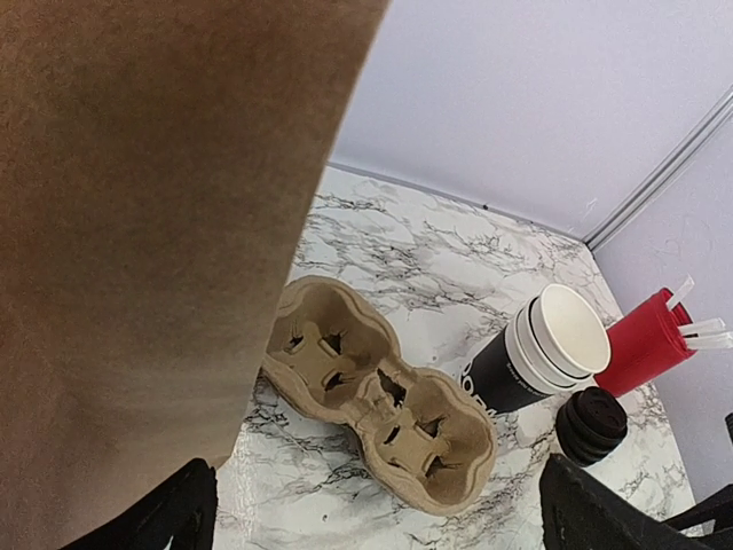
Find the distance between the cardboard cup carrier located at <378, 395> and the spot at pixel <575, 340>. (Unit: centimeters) 16.3 centimeters
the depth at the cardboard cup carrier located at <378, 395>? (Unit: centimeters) 27.0 centimeters
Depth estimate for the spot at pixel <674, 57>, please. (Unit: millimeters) 441 millimeters
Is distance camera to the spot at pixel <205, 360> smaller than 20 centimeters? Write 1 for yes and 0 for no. 1
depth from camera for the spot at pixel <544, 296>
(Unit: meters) 0.294 meters
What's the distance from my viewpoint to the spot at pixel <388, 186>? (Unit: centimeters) 55.1 centimeters
